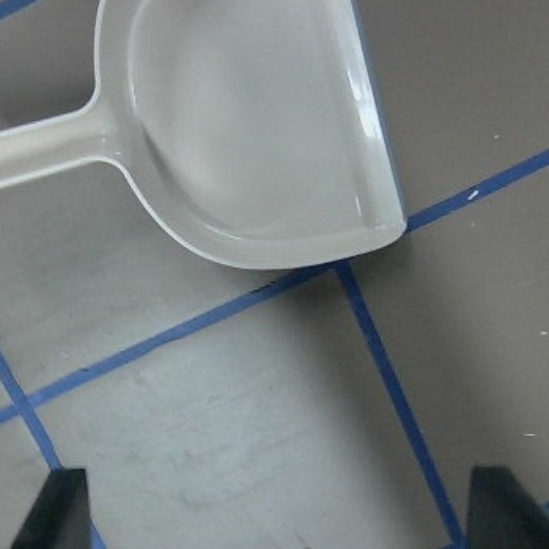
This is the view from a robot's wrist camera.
How would you describe where the dustpan at (235, 110) is, relative to the fingers, on all three gripper axes?
(a) 15 millimetres left, then 96 millimetres down, then 338 millimetres forward
(b) 15 millimetres left, then 96 millimetres up, then 338 millimetres forward
Answer:
b
